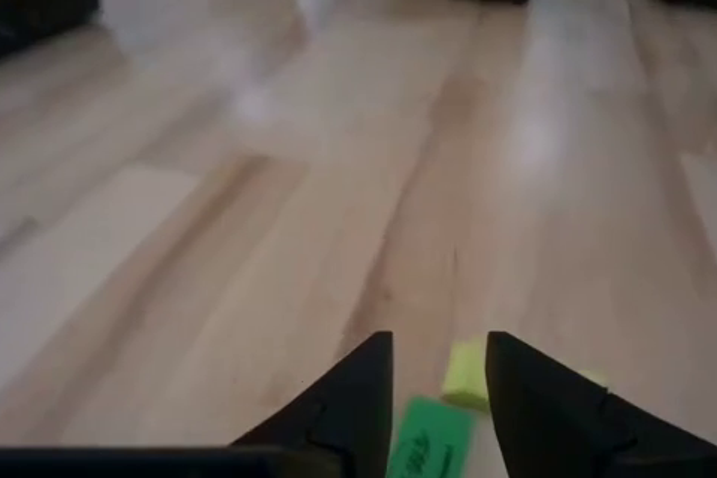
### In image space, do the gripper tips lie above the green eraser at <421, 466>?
Yes.

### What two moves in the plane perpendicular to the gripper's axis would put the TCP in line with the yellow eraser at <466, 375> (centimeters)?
You'd move 1.0 centimeters to the right and 2.7 centimeters down.

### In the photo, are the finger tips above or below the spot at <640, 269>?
In the photo, the finger tips are below the spot at <640, 269>.

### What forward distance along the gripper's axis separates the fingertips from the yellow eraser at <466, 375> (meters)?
Approximately 0.037 meters.

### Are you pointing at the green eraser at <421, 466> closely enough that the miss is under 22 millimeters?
no

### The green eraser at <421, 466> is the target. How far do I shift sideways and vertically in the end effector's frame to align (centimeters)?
The in-plane displacement from the gripper axis to the green eraser at <421, 466> amounts to 0.5 centimeters to the left and 3.9 centimeters down.

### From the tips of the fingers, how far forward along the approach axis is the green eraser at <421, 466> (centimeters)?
The green eraser at <421, 466> is 0.9 centimeters ahead.

